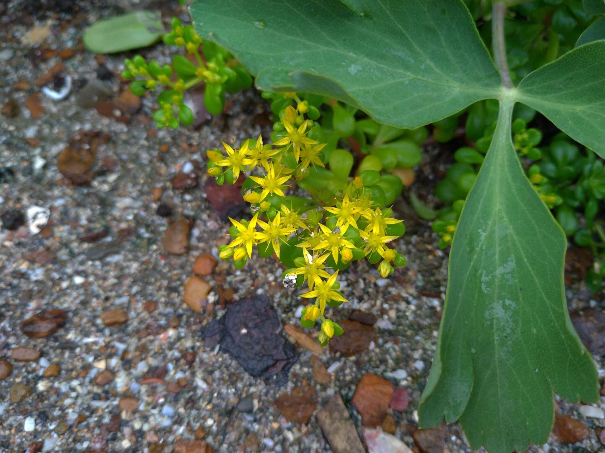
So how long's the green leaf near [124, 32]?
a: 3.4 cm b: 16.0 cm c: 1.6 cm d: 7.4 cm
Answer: a
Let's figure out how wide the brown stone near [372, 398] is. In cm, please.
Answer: 1.3 cm.
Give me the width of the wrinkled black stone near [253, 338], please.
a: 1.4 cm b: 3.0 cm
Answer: b
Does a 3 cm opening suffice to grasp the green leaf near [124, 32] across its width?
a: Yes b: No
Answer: a
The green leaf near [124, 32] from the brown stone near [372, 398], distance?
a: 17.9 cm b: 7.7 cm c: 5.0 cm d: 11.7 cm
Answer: a
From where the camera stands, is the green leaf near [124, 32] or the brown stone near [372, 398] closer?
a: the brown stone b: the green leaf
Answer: a
